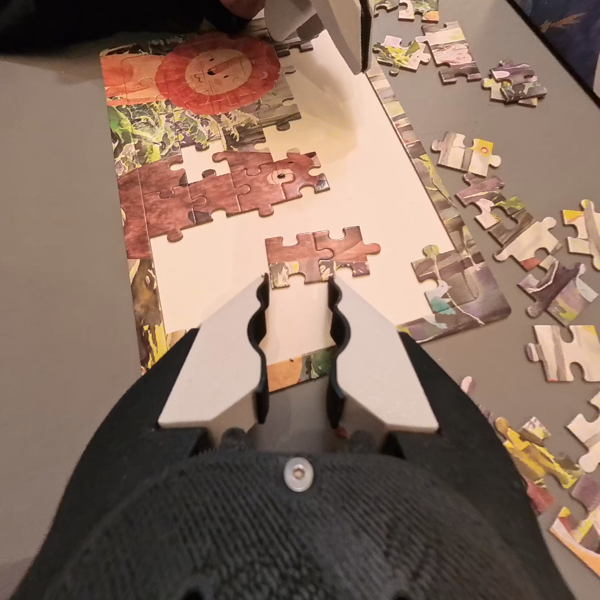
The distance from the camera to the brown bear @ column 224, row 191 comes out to 0.175 m.
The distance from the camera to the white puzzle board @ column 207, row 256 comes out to 0.162 m.
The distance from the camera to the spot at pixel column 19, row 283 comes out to 0.158 m.
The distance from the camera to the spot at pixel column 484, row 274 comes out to 0.156 m.
